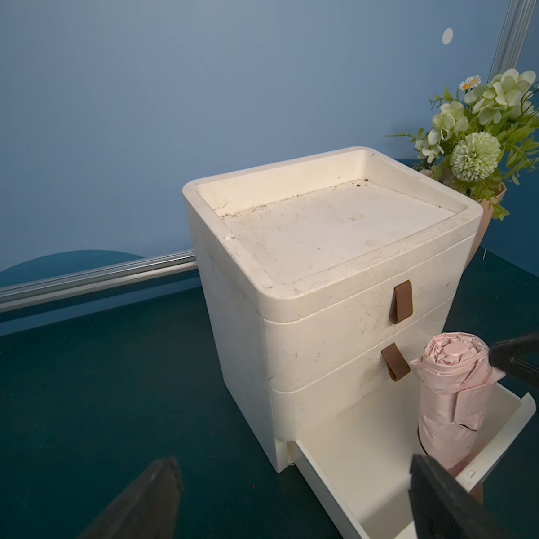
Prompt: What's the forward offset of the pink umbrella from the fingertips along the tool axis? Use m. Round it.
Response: 0.13 metres more.

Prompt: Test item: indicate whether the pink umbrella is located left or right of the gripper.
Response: For the pink umbrella, it's right.

